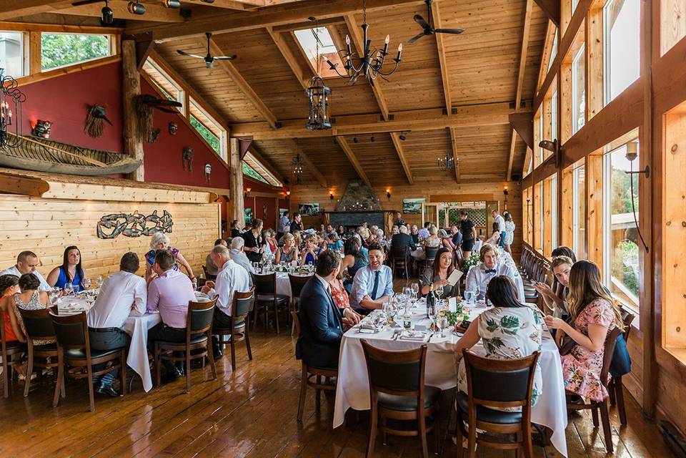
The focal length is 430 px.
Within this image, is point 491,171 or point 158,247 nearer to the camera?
point 158,247

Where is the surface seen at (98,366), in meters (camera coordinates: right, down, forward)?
(-2.23, 1.25, 3.94)

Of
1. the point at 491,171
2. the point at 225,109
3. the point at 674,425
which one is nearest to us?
the point at 674,425

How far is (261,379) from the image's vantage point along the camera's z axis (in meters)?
4.24

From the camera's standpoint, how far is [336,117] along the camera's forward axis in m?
12.7

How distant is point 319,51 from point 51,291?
8.63 metres

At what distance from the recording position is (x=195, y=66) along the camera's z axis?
1122 centimetres

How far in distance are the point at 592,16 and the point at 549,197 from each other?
4.81 metres

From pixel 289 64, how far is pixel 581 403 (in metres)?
9.45

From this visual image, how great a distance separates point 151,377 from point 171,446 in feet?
4.68

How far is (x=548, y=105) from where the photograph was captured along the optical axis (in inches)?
369

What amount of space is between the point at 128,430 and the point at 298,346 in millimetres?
1403

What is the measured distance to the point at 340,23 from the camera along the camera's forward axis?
875 centimetres

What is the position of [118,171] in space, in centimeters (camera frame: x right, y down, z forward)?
(-461, -118, 888)

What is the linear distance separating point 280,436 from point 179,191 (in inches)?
306

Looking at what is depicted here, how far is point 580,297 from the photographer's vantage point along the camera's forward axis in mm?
2945

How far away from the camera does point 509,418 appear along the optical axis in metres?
2.50

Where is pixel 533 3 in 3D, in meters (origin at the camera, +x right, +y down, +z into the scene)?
(3.57, -4.22, 8.10)

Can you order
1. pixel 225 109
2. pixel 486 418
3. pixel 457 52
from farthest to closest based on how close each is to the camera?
pixel 225 109, pixel 457 52, pixel 486 418

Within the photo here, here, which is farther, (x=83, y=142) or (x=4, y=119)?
(x=83, y=142)

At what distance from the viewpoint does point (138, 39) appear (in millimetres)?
9328

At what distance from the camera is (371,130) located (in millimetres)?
12234

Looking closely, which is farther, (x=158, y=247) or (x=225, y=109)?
(x=225, y=109)
